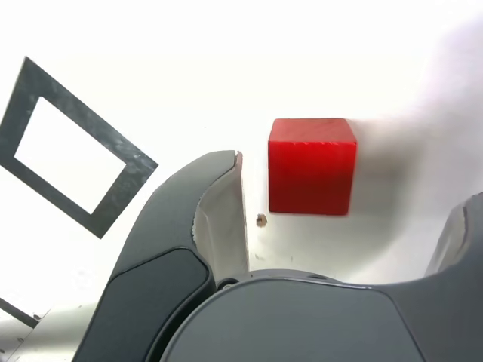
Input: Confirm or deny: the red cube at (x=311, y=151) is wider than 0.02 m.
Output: yes
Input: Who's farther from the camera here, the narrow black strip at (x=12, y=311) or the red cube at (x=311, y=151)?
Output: the narrow black strip
